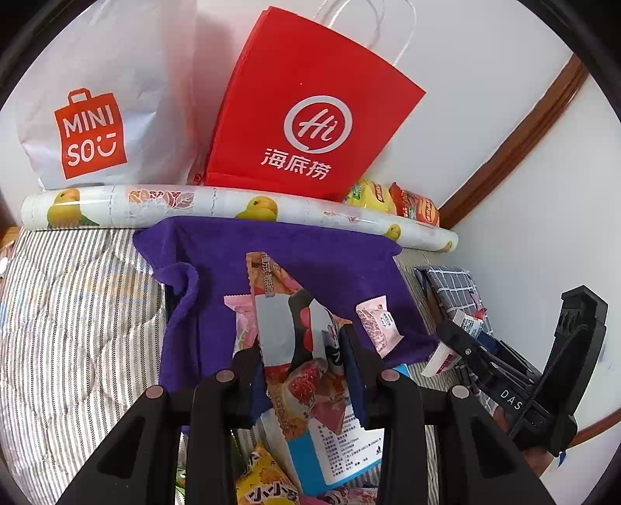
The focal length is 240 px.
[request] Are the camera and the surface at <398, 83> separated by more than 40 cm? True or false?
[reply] False.
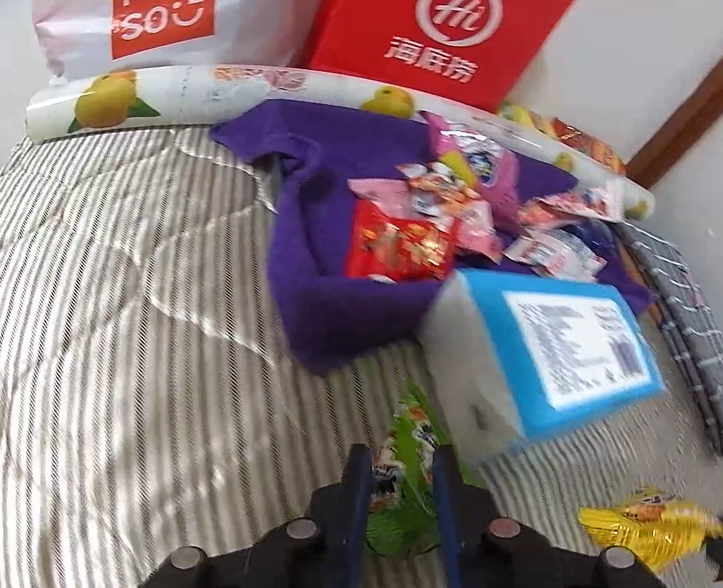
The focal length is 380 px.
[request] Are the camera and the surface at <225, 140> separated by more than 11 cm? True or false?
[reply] True.
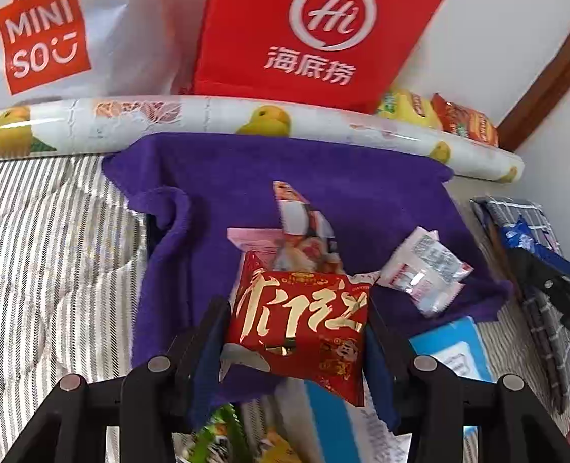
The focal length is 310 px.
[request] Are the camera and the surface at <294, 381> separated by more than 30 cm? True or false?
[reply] False.
